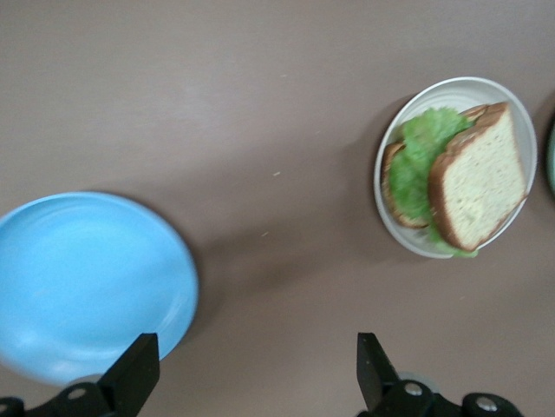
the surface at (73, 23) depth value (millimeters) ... 291
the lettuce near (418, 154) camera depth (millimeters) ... 333
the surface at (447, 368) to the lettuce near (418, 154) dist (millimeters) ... 316
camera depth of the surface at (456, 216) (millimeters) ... 328
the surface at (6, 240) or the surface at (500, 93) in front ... surface at (6, 240)
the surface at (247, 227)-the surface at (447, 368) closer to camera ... surface at (247, 227)
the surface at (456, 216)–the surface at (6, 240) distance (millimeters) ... 423
